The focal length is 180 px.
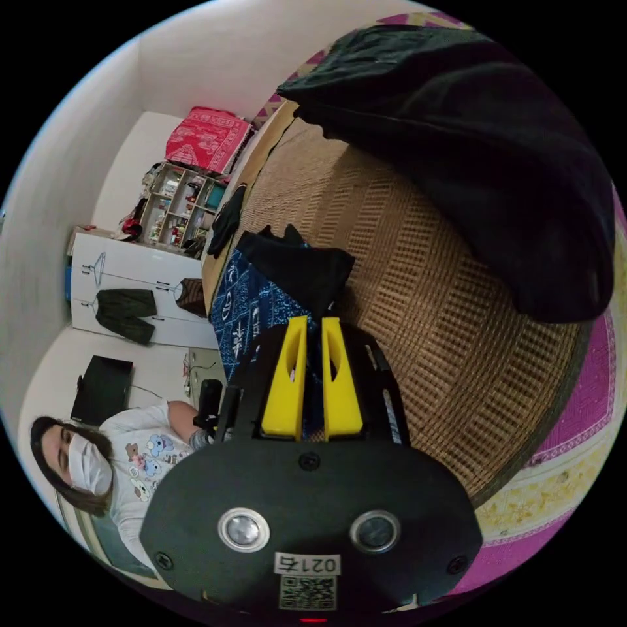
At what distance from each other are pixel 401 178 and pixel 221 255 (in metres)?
0.858

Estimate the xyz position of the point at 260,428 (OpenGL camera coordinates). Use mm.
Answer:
(-21, -40, -60)

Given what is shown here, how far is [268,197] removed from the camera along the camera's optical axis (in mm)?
494

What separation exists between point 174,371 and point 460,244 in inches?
118.60

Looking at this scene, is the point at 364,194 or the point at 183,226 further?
the point at 183,226

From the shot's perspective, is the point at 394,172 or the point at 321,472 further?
the point at 394,172

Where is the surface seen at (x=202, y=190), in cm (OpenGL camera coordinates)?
(-174.0, 198.9, -210.6)

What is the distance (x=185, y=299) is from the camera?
2258mm

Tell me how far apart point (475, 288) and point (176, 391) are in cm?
280.8

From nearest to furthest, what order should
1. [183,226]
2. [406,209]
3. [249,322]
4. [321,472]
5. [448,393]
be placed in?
[321,472]
[448,393]
[406,209]
[249,322]
[183,226]

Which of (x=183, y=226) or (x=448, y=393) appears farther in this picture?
(x=183, y=226)

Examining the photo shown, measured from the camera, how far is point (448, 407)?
0.120 m

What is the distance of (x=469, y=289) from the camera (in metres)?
0.120

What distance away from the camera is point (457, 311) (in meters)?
0.127

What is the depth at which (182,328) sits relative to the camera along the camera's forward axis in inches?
96.19

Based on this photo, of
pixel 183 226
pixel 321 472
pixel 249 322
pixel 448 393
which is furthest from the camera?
pixel 183 226

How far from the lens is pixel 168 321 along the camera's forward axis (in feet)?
7.463

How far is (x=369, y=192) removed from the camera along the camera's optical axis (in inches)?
8.10

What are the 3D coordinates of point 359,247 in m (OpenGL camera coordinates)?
(0.055, 0.090, -0.214)

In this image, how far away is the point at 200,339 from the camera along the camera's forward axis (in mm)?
2689

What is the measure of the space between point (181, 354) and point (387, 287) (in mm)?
3157

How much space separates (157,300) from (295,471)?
9.978 ft

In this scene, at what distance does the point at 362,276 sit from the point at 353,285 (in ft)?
0.054
